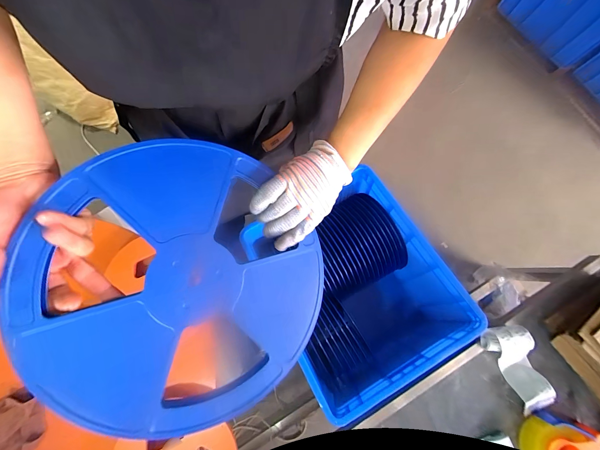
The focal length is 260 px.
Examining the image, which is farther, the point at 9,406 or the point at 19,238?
the point at 9,406

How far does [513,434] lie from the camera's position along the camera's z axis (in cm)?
64.8

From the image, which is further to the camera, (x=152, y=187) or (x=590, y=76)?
(x=590, y=76)

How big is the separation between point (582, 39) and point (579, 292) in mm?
1282

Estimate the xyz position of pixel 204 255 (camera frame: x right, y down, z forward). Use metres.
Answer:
(-0.111, 0.036, 0.297)

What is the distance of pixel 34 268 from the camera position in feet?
0.791

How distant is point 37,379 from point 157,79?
0.287 metres

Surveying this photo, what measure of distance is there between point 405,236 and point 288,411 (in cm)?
86.2

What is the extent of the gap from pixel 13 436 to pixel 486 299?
152.4 cm

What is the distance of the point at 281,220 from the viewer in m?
0.324

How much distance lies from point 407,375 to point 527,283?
68.4 cm

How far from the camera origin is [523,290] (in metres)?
1.010

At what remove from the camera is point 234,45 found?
0.185m

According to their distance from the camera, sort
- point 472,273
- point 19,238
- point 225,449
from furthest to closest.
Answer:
point 472,273 → point 225,449 → point 19,238

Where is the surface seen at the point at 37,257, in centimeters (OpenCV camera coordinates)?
(-24.8, 3.1, 24.2)

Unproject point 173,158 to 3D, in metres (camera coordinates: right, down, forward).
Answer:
(-0.152, -0.080, 0.305)

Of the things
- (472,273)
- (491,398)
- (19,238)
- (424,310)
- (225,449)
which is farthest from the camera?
(472,273)

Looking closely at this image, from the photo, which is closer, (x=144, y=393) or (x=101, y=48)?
(x=101, y=48)

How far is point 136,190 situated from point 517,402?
0.959 m

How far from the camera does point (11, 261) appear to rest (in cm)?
23.5

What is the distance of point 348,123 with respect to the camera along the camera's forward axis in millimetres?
337

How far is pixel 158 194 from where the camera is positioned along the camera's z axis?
0.957 ft

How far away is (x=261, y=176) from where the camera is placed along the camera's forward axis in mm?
330
